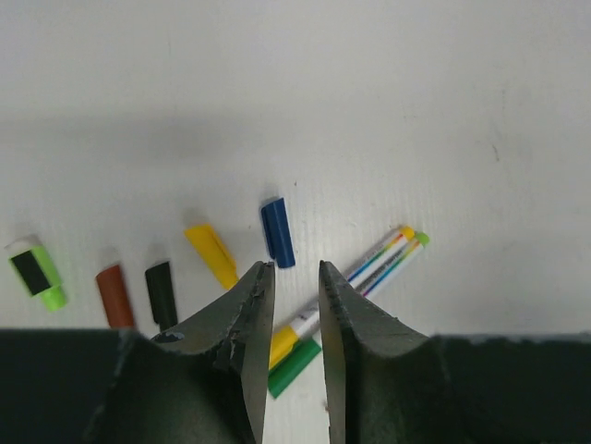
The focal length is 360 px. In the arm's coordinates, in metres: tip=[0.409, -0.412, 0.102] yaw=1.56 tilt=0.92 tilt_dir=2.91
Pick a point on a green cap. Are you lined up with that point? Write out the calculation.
Green cap: at (54, 296)
Where the gripper would land if it went straight down: (263, 256)
Gap right in the image ≈ -0.113 m
Gap up in the image ≈ -0.020 m
Image right, in the arm's axes = (cos(yaw), sin(yaw)) = (cos(1.56), sin(1.56)) = (0.011, 1.000)
Image up, in the arm's axes = (-sin(yaw), cos(yaw)) = (-1.000, 0.011)
Move = gap right * image right + gap up * image up = -0.113 * (0.011, 1.000) + (-0.020) * (-1.000, 0.011) = (0.019, -0.113) m
Target = tip + move = (0.409, -0.412) + (0.019, -0.113) = (0.428, -0.525) m
Length of the move = sqrt(0.019^2 + (-0.113)^2) = 0.115 m
Lined up (within 0.02 m)? 0.115 >= 0.02, so no
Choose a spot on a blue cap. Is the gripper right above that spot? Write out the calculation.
Blue cap: at (273, 215)
Where the gripper would land if it went straight down: (263, 256)
Gap right in the image ≈ 0.005 m
Gap up in the image ≈ 0.025 m
Image right, in the arm's axes = (cos(yaw), sin(yaw)) = (cos(1.56), sin(1.56)) = (0.011, 1.000)
Image up, in the arm's axes = (-sin(yaw), cos(yaw)) = (-1.000, 0.011)
Move = gap right * image right + gap up * image up = 0.005 * (0.011, 1.000) + 0.025 * (-1.000, 0.011) = (-0.025, 0.005) m
Target = tip + move = (0.409, -0.412) + (-0.025, 0.005) = (0.384, -0.407) m
Length of the move = sqrt((-0.025)^2 + 0.005^2) = 0.025 m
Lined up (within 0.02 m)? 0.025 >= 0.02, so no
